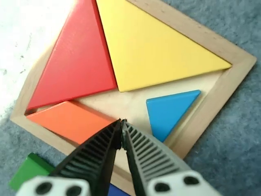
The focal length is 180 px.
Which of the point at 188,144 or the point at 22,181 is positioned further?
the point at 22,181

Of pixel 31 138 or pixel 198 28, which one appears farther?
pixel 31 138

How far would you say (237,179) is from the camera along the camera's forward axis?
0.417 feet

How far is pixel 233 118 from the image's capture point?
4.74 inches

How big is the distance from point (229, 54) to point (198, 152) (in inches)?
2.63

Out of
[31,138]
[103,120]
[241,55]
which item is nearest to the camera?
[241,55]

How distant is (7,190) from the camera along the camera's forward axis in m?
0.160

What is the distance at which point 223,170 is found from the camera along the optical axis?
0.419 ft

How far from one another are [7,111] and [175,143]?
13.0 centimetres

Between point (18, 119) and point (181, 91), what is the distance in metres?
0.118

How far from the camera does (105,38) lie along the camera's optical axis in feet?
0.377

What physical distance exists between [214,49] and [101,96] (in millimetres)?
77

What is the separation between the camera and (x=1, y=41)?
13.6 centimetres

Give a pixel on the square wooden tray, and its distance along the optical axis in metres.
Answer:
(212, 106), 0.113 metres

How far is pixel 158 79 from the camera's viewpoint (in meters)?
0.114

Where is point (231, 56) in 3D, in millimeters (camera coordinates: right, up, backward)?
(58, 24, -107)

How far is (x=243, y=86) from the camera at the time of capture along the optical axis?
0.380 feet

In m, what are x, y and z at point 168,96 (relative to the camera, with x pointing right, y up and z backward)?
(0.025, 0.001, -0.118)
